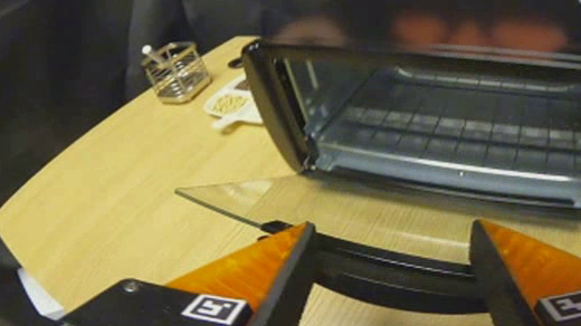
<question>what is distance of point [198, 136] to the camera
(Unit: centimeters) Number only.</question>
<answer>66.0</answer>
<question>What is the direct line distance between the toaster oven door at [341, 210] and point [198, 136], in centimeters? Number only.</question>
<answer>35.3</answer>
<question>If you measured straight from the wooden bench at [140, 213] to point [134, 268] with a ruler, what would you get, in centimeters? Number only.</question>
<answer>11.4</answer>
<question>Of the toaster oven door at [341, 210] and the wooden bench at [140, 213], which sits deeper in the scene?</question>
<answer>wooden bench</answer>
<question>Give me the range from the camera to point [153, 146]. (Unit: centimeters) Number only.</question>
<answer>67.2</answer>
